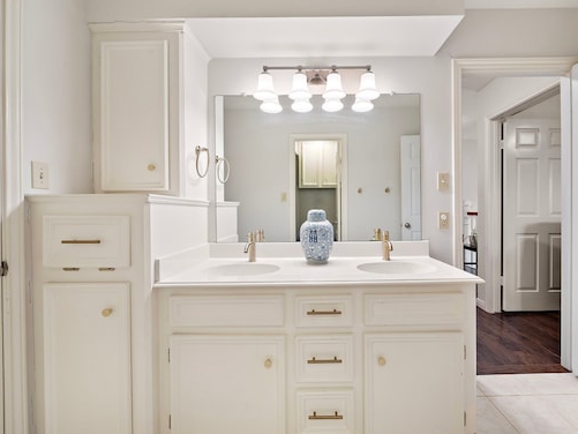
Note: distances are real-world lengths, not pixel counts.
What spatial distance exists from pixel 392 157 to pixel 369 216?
38 cm

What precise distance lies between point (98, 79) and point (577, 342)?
123 inches

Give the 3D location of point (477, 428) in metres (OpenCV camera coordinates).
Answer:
(0.92, 1.03, 1.58)

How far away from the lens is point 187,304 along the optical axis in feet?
4.81

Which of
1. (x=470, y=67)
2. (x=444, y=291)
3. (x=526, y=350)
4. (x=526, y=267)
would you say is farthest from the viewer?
(x=526, y=267)

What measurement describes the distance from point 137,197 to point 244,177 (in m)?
0.77

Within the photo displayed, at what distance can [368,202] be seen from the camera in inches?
78.8

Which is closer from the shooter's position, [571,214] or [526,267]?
[571,214]

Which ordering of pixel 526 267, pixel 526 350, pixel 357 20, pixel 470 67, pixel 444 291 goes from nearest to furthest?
pixel 444 291, pixel 357 20, pixel 470 67, pixel 526 350, pixel 526 267

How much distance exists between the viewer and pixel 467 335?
1.38m

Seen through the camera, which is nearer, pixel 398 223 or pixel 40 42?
pixel 40 42

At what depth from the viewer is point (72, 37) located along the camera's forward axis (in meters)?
1.68

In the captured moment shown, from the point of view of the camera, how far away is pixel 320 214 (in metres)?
1.93

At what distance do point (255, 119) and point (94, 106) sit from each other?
32.4 inches

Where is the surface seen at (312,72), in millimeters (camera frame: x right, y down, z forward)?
(144, -859, 1978)

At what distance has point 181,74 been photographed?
68.5 inches

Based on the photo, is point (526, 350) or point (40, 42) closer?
point (40, 42)

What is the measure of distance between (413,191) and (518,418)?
4.27 feet

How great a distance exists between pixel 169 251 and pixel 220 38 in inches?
45.8

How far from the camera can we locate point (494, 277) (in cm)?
318

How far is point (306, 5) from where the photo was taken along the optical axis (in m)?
1.64

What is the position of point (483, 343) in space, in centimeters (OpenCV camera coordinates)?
(155, 100, 255)

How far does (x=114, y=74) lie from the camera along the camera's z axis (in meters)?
1.76
